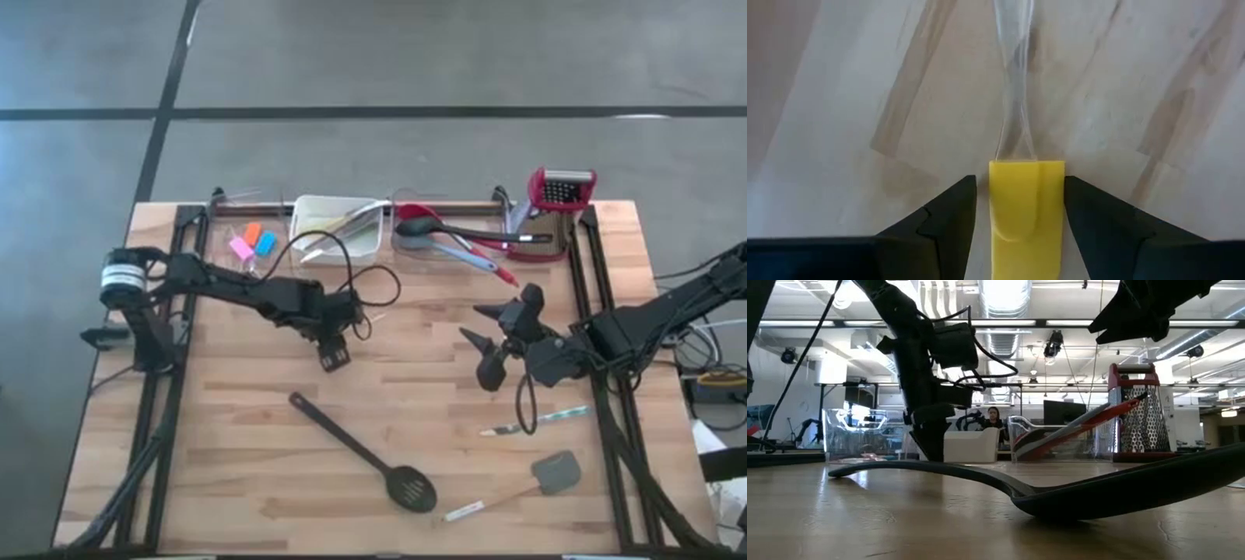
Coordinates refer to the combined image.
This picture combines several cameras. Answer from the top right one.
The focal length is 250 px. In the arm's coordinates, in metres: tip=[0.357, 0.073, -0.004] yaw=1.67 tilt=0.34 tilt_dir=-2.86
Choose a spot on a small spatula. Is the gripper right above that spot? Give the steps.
Small spatula: at (1026, 204)
Where the gripper would land: (1021, 186)
Offset right in the picture ≈ 0.002 m
Offset up in the picture ≈ -0.004 m
Picture right, in the arm's axes = (cos(yaw), sin(yaw)) = (cos(1.67), sin(1.67)) = (-0.099, 0.995)
Picture up, in the arm's axes = (-sin(yaw), cos(yaw)) = (-0.995, -0.099)
Move = offset right × picture right + offset up × picture up = 0.002 × (-0.099, 0.995) + (-0.004) × (-0.995, -0.099) = (0.004, 0.002) m
Goal = tip + move = (0.357, 0.073) + (0.004, 0.002) = (0.361, 0.075) m
Length of the move = √(0.004² + 0.002²) = 0.004 m
Lined up (within 0.02 m)? 0.004 < 0.02, so yes
